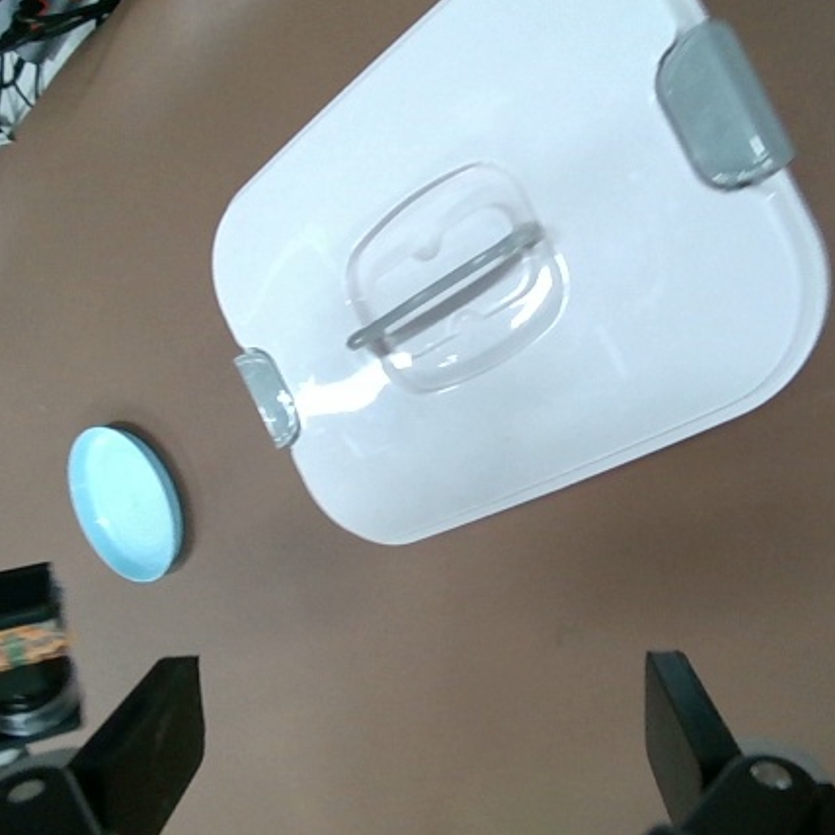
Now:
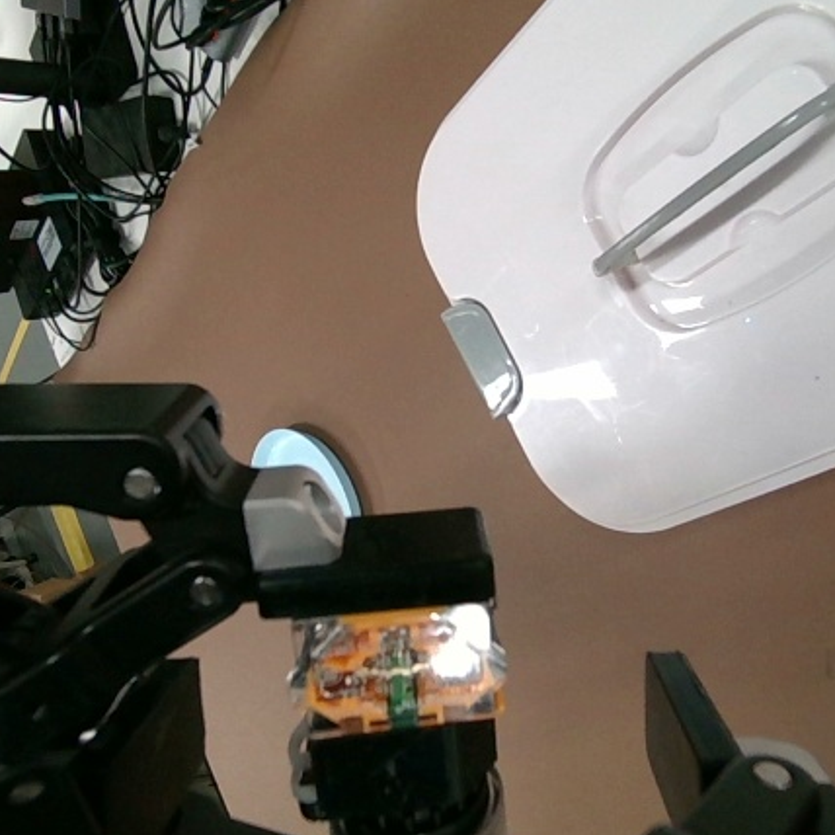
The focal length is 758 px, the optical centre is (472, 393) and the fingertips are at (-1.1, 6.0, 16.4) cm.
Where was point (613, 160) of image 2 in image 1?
[368, 254]
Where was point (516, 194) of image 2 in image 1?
[295, 267]
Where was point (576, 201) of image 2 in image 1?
[340, 281]
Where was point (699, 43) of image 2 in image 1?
[429, 176]
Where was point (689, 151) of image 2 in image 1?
[422, 256]
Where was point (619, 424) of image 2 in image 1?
[374, 460]
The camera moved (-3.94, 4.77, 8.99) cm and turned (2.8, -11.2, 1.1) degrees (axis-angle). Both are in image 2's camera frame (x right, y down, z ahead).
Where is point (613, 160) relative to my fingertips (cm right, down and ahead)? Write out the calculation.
Same point in image 1: (368, 254)
Lens distortion: small
Without the rotation = (368, 254) rotated by (-2.8, 11.2, -1.1) degrees = (515, 294)
Shift in y = 294 − 160 = 134 px
Pixels from centre = 294 − 393 = -99 px
Depth = (focal length × move down − pixels from centre × move ahead) / shift = (758 × 4.77 − (-99) × 8.99) / 134 = (3615.66 − (-890.01)) / 134 = 4505.67 / 134 = 33.6 cm
Right of the camera = (x − centre x) × depth / focal length = (613 − 472) × 33.6 / 758 = 6.3 cm
Down from the camera = (y − centre y) × depth / focal length = (160 − 393) × 33.6 / 758 = -10.3 cm
From the fingertips = (right, down, depth) − fingertips = (6.3, -10.3, 33.6) − (-1.1, 6.0, 16.4) = (7.4, -16.3, 17.2) cm
Would closing now pinch that exact spot? no
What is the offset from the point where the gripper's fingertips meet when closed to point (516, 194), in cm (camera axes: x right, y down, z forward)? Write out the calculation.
Same point in image 1: (295, 267)
Lens distortion: small
Without the rotation = (295, 267) rotated by (-2.8, 11.2, -1.1) degrees = (445, 310)
Shift in y = 310 − 194 = 116 px
Pixels from centre = 310 − 393 = -83 px
Depth = (focal length × move down − pixels from centre × move ahead) / shift = (758 × 4.77 − (-83) × 8.99) / 116 = (3615.66 − (-746.17)) / 116 = 4361.83 / 116 = 37.6 cm
Right of the camera = (x − centre x) × depth / focal length = (516 − 472) × 37.6 / 758 = 2.2 cm
Down from the camera = (y − centre y) × depth / focal length = (194 − 393) × 37.6 / 758 = -9.9 cm
From the fingertips = (right, down, depth) − fingertips = (2.2, -9.9, 37.6) − (-1.1, 6.0, 16.4) = (3.3, -15.9, 21.2) cm
Would closing now pinch that exact spot? no
